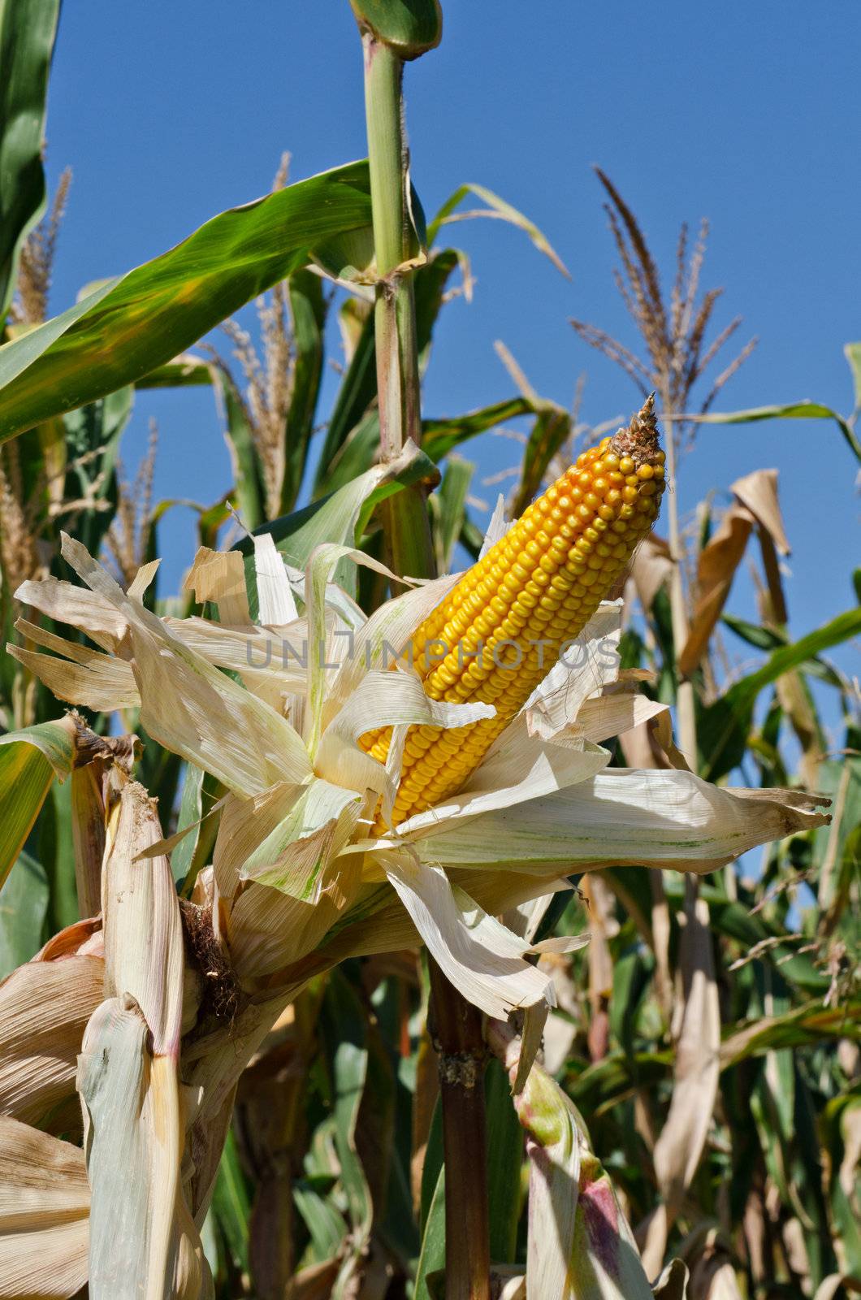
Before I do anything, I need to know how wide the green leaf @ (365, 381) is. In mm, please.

82 millimetres

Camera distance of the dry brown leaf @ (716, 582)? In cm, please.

105.1 centimetres

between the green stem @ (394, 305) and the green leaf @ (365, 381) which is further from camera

The green leaf

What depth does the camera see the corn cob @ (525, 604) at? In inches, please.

20.4 inches

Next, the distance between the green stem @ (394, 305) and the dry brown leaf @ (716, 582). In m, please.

0.486 metres

